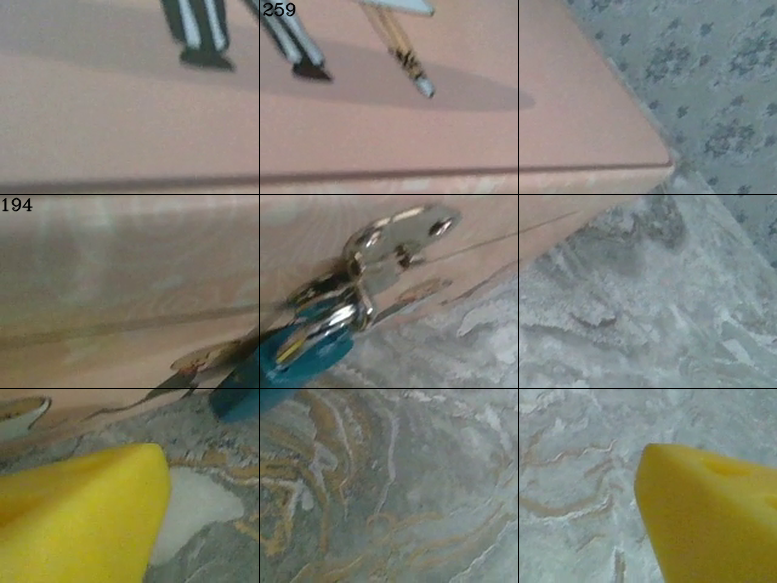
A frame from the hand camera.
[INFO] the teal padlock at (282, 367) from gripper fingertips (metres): 0.03
